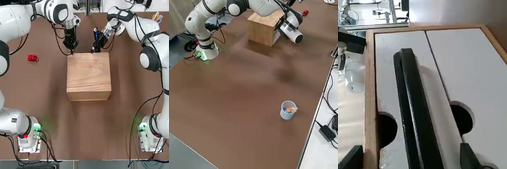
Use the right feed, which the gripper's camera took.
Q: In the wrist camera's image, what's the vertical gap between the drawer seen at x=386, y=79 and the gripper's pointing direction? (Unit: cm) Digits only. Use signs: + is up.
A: +6.0
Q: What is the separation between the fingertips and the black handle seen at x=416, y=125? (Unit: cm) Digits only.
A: 3.3
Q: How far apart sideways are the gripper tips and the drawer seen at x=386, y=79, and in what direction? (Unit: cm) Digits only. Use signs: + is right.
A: -3.7
